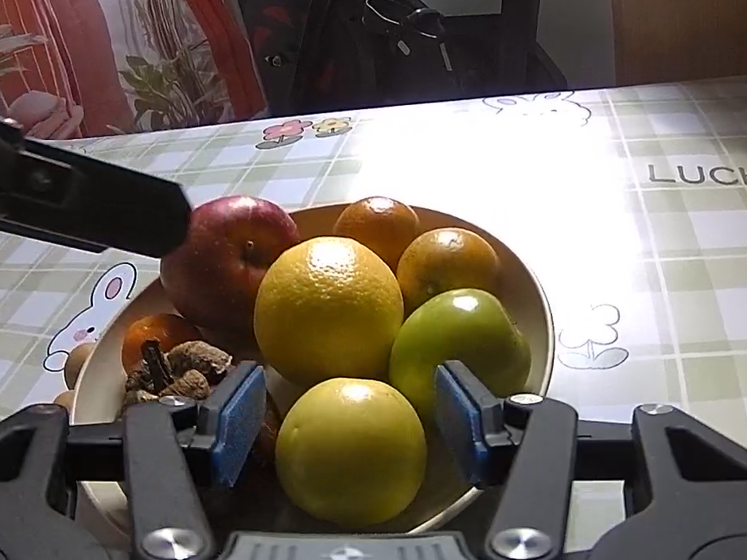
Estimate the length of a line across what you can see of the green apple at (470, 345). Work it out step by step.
Real size ≈ 4.6 cm
Opposite edges: (388, 373), (518, 329)
Apparent size = √((518 − 388)² + (373 − 329)²) = 137 px
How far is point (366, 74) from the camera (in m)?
1.235
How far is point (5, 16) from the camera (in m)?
0.720
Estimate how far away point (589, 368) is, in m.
0.215
